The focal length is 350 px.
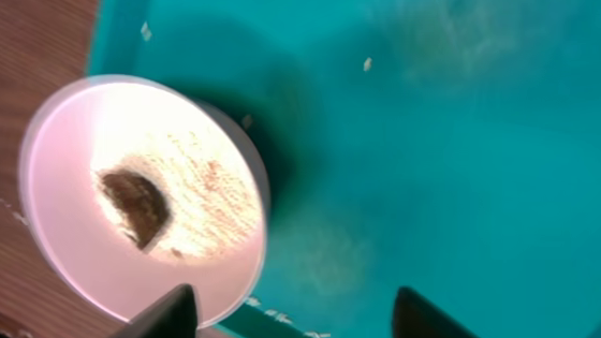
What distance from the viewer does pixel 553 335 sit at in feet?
0.60

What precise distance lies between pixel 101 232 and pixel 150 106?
0.08 metres

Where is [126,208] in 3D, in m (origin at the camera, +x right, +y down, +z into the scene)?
(-0.091, 0.021, 0.179)

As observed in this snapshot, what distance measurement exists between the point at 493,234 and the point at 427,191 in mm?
39

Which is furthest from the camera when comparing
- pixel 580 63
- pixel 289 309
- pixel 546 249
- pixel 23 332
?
pixel 23 332

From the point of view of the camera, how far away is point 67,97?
0.499 ft

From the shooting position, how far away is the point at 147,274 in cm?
18.9

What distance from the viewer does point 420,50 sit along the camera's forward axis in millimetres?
160

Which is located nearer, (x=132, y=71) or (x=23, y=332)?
(x=132, y=71)

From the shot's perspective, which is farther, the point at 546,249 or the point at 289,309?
the point at 289,309

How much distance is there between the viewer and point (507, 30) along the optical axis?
15.2cm

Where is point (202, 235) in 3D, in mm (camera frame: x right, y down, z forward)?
(-52, 35, 182)

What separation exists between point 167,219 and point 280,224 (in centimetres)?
6.1

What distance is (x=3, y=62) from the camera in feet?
0.68

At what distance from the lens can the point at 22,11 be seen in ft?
0.64

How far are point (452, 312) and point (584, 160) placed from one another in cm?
10.0

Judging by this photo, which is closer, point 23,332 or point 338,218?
point 338,218

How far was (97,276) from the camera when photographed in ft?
0.61

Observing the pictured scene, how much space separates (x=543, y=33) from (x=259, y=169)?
0.14 m

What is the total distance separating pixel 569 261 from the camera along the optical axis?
172 millimetres

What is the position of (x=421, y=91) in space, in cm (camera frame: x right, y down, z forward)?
(5.6, -3.6, 16.5)

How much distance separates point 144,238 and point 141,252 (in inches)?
0.59

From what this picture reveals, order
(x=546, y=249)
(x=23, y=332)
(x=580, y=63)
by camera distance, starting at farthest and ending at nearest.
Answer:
(x=23, y=332), (x=546, y=249), (x=580, y=63)
